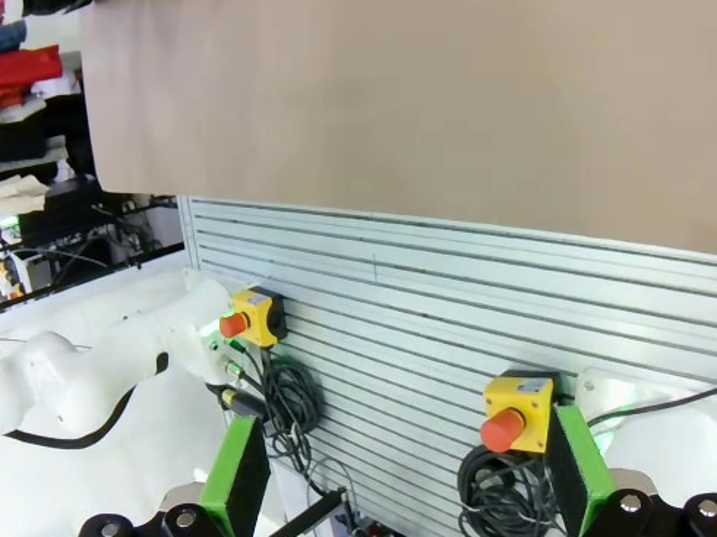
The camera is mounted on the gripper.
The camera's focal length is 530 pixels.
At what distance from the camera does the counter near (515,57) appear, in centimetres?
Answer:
35.5
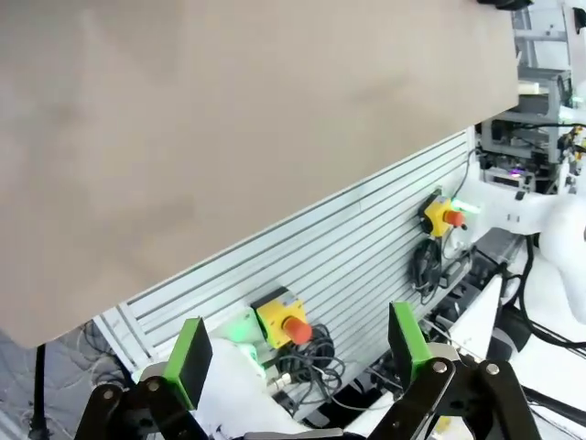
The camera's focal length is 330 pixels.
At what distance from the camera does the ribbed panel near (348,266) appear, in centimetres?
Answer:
70.8
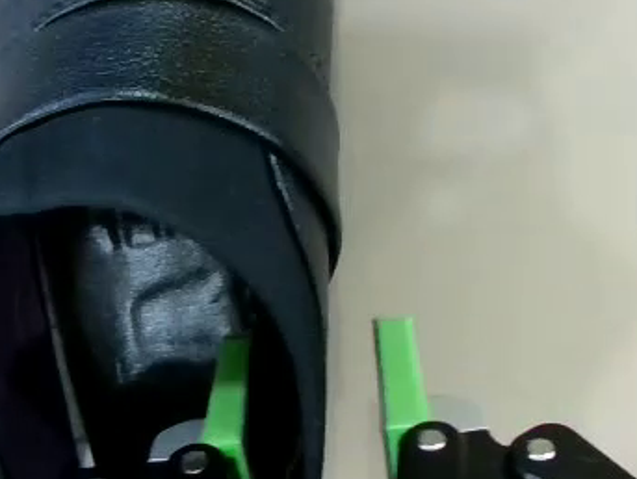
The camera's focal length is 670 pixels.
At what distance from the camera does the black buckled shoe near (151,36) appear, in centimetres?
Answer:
10.4
